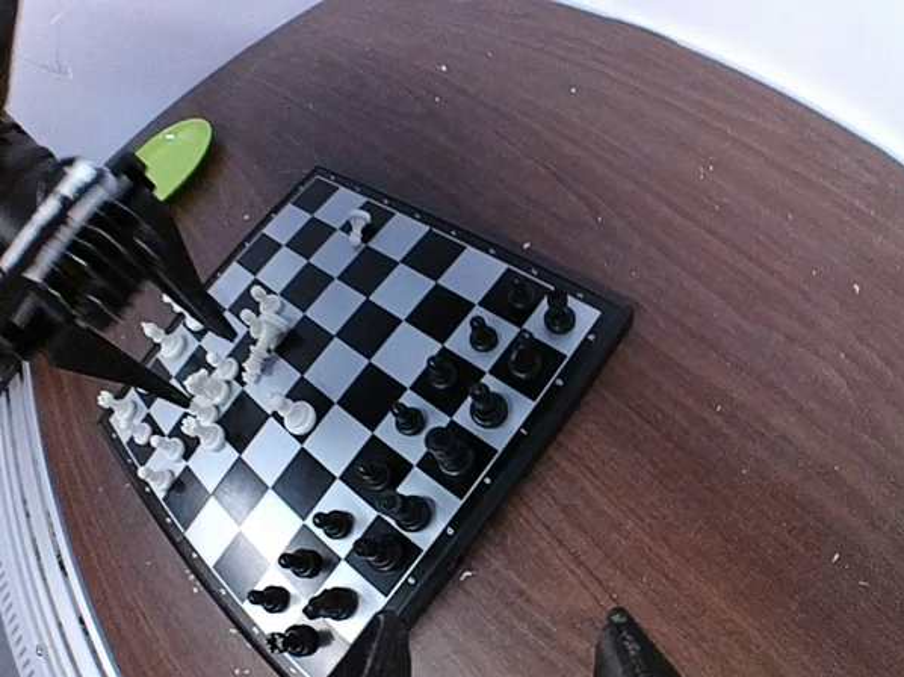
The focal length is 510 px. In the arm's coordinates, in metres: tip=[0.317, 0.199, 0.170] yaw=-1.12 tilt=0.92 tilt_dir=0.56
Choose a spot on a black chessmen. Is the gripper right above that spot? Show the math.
Black chessmen: pixel (411, 513)
Going straight down, the gripper lands at: (548, 621)
Error right in the picture ~ -0.062 m
Error up in the picture ~ 0.053 m
Picture right, in the arm's axes = (cos(yaw), sin(yaw)) = (cos(-1.12), sin(-1.12)) = (0.436, -0.900)
Picture up, in the arm's axes = (-sin(yaw), cos(yaw)) = (0.900, 0.436)
Move = error right * picture right + error up * picture up = -0.062 * (0.436, -0.900) + 0.053 * (0.900, 0.436) = (0.021, 0.079) m
New position = tip + move = (0.317, 0.199) + (0.021, 0.079) = (0.338, 0.278) m
Length of the move = sqrt(0.021**2 + 0.079**2) = 0.082 m
Lined up (within 0.02 m)? 0.082 >= 0.02, so no
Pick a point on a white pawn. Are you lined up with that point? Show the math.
White pawn: pixel (297, 414)
Going straight down, the gripper lands at: (548, 621)
Error right in the picture ~ -0.138 m
Error up in the picture ~ 0.112 m
Picture right, in the arm's axes = (cos(yaw), sin(yaw)) = (cos(-1.12), sin(-1.12)) = (0.436, -0.900)
Picture up, in the arm's axes = (-sin(yaw), cos(yaw)) = (0.900, 0.436)
Move = error right * picture right + error up * picture up = -0.138 * (0.436, -0.900) + 0.112 * (0.900, 0.436) = (0.041, 0.173) m
New position = tip + move = (0.317, 0.199) + (0.041, 0.173) = (0.358, 0.372) m
Length of the move = sqrt(0.041**2 + 0.173**2) = 0.178 m
Lined up (within 0.02 m)? 0.178 >= 0.02, so no
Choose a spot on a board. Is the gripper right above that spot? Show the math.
Board: pixel (381, 306)
Going straight down, the gripper lands at: (548, 621)
Error right in the picture ~ -0.091 m
Error up in the picture ~ 0.182 m
Picture right, in the arm's axes = (cos(yaw), sin(yaw)) = (cos(-1.12), sin(-1.12)) = (0.436, -0.900)
Picture up, in the arm's axes = (-sin(yaw), cos(yaw)) = (0.900, 0.436)
Move = error right * picture right + error up * picture up = -0.091 * (0.436, -0.900) + 0.182 * (0.900, 0.436) = (0.124, 0.161) m
New position = tip + move = (0.317, 0.199) + (0.124, 0.161) = (0.441, 0.360) m
Length of the move = sqrt(0.124**2 + 0.161**2) = 0.203 m
Lined up (within 0.02 m)? 0.203 >= 0.02, so no
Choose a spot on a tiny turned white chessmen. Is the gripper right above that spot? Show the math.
Tiny turned white chessmen: pixel (360, 218)
Going straight down, the gripper lands at: (548, 621)
Error right in the picture ~ -0.109 m
Error up in the picture ~ 0.247 m
Picture right, in the arm's axes = (cos(yaw), sin(yaw)) = (cos(-1.12), sin(-1.12)) = (0.436, -0.900)
Picture up, in the arm's axes = (-sin(yaw), cos(yaw)) = (0.900, 0.436)
Move = error right * picture right + error up * picture up = -0.109 * (0.436, -0.900) + 0.247 * (0.900, 0.436) = (0.175, 0.206) m
New position = tip + move = (0.317, 0.199) + (0.175, 0.206) = (0.492, 0.405) m
Length of the move = sqrt(0.175**2 + 0.206**2) = 0.270 m
Lined up (within 0.02 m)? 0.270 >= 0.02, so no
